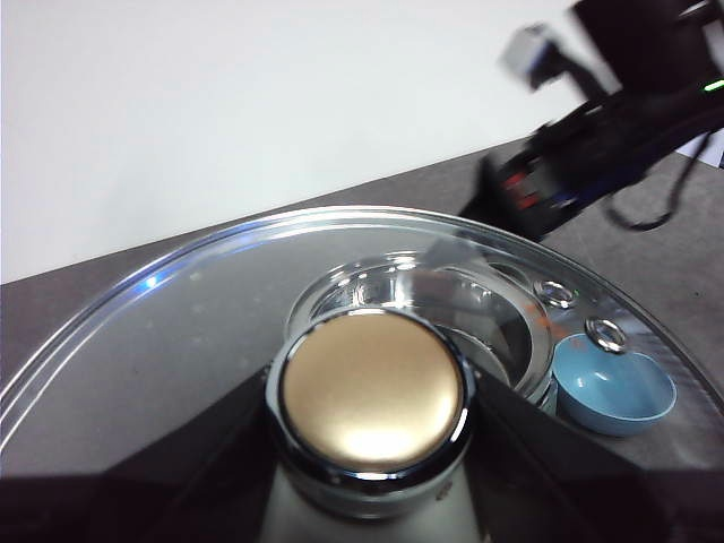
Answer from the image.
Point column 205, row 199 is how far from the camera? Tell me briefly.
85.7 cm or so.
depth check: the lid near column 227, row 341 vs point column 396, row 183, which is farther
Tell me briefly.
Probably point column 396, row 183.
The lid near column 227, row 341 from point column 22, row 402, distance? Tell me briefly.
The distance is about 6.7 cm.
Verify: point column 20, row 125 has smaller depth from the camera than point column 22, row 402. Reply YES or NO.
NO
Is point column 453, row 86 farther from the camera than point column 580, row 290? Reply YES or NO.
YES
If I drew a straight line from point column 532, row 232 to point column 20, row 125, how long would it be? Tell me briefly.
Straight line: 66.6 cm.
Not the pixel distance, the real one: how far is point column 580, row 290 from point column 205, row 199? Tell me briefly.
Straight line: 75.1 cm.
